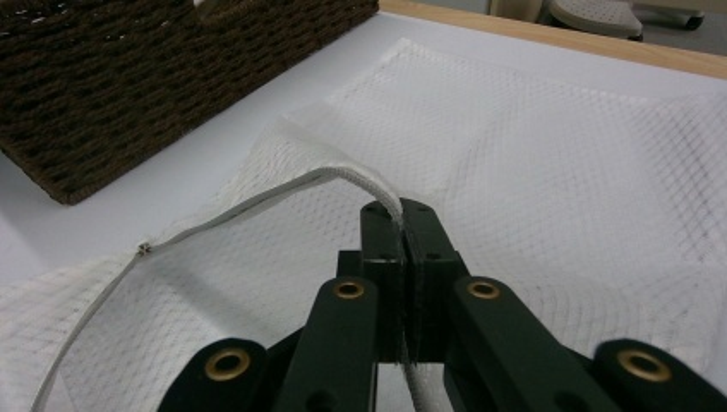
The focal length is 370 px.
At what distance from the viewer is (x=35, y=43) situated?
0.687 feet

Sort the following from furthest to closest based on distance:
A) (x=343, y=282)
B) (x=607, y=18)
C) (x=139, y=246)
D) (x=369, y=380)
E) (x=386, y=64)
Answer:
(x=607, y=18), (x=386, y=64), (x=139, y=246), (x=343, y=282), (x=369, y=380)

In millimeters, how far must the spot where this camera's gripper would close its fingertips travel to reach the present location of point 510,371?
65

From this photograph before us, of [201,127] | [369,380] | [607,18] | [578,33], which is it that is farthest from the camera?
[607,18]

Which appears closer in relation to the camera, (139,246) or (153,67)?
(139,246)

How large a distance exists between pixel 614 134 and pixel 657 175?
0.043 m

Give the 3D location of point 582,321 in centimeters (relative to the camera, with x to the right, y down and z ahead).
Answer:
(10.1, 5.3, 17.0)

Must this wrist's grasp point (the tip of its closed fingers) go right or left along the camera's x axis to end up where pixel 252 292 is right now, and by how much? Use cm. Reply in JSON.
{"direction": "left", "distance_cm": 6.7}

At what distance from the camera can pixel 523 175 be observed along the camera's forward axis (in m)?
0.237

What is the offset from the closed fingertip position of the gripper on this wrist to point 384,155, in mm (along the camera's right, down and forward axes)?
(7, -42, 152)

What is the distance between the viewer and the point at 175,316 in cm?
19.1

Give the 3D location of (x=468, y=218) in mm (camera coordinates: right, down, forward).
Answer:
(62, 8, 218)

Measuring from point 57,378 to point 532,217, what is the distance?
0.257 metres

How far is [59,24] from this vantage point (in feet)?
0.701

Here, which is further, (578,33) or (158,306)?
(578,33)

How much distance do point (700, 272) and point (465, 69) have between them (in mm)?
231

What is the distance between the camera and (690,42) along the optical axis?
1439 mm

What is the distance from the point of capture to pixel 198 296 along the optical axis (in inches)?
7.83

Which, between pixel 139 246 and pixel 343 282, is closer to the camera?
pixel 343 282

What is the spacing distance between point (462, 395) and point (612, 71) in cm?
34.2

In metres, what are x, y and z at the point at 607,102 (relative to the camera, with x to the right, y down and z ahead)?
(0.186, -0.079, 0.281)

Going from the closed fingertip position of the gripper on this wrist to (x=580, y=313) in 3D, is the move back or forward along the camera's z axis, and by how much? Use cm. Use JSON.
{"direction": "forward", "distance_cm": 6.0}

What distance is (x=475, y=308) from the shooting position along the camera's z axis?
6.5 centimetres

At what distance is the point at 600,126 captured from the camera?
264 mm

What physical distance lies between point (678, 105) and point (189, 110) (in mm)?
368

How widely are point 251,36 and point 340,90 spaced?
0.087 metres

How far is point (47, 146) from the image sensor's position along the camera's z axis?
0.232 meters
